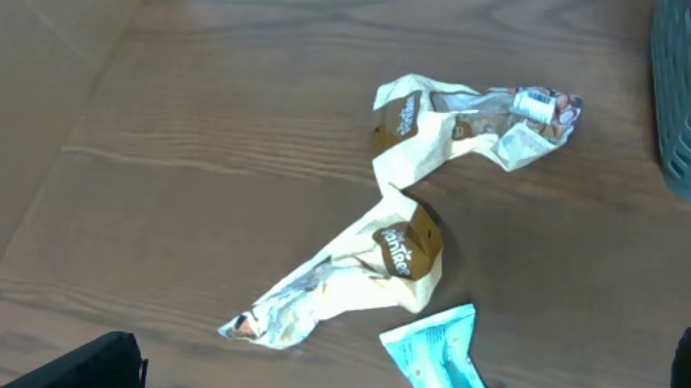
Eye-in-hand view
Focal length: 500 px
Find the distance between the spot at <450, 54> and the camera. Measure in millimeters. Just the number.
582

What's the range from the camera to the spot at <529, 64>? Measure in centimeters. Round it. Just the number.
55

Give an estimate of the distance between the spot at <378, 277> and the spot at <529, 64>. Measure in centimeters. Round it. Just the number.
30

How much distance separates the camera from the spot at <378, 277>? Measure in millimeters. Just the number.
433

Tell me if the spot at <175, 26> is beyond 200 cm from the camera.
No

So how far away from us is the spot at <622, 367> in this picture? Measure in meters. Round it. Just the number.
0.40

